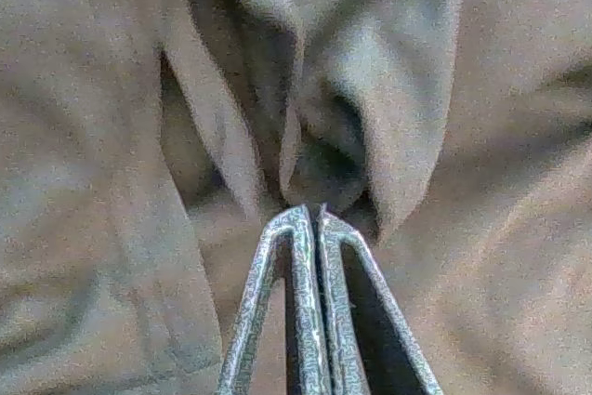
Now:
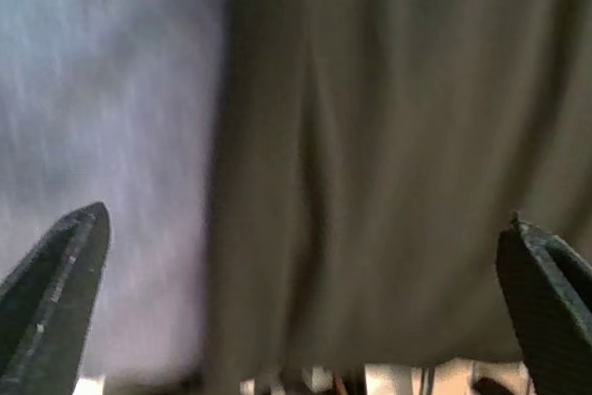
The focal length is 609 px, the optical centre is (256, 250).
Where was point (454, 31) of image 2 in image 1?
out of view
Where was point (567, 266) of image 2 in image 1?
on the gripper
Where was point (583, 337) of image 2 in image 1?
on the gripper
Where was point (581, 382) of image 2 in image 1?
on the gripper
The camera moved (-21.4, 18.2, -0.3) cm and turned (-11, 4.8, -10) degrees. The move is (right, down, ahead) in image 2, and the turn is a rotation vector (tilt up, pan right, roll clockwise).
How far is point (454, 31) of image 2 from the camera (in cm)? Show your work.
Same point in image 1: out of view, so can't triangulate
Estimated depth ~ 16.4 cm
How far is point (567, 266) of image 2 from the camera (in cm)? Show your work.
Same point in image 1: it moves with the camera, so can't triangulate
Estimated depth ~ 9.7 cm
